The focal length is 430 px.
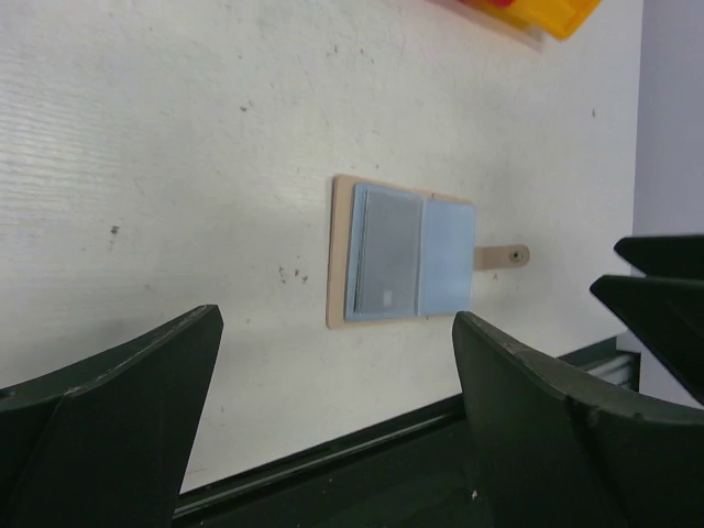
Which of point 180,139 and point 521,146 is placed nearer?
point 180,139

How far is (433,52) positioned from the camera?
1.145 ft

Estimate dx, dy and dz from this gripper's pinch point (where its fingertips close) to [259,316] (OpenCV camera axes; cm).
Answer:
(-4.9, 1.1, 11.0)

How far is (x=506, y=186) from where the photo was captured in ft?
1.422

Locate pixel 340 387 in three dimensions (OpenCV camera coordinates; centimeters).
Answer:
(-0.6, 8.4, 30.5)

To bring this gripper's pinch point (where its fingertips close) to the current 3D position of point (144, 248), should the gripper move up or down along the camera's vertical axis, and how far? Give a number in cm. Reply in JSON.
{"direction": "up", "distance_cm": 2.7}

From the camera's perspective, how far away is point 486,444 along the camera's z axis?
0.372 feet

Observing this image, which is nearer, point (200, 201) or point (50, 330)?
point (50, 330)

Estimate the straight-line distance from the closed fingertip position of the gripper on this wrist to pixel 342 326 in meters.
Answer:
0.154

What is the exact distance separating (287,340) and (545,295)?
1.160 ft

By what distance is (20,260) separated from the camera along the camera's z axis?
0.182 meters

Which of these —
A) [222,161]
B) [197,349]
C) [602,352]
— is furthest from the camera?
[602,352]

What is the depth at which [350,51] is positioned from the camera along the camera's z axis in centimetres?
29.2

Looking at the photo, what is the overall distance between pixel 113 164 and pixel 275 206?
90mm

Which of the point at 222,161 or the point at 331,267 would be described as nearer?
the point at 222,161

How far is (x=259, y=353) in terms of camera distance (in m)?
0.261

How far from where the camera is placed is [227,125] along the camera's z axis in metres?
0.238

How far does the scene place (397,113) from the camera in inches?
12.82

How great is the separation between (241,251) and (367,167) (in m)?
0.115

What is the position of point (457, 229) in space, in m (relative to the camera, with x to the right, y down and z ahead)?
(0.090, -0.033, 0.364)

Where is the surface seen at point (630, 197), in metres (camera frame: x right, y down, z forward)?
(0.446, -0.113, 0.679)

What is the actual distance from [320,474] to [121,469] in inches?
9.28

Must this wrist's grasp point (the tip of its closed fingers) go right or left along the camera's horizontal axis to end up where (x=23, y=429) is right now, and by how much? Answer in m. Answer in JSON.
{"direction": "left", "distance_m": 0.042}

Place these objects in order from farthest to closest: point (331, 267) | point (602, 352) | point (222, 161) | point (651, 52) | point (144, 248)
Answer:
point (651, 52) > point (602, 352) > point (331, 267) > point (222, 161) > point (144, 248)

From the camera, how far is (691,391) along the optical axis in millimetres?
220

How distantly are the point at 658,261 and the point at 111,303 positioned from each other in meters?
0.350

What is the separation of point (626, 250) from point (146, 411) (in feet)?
1.101
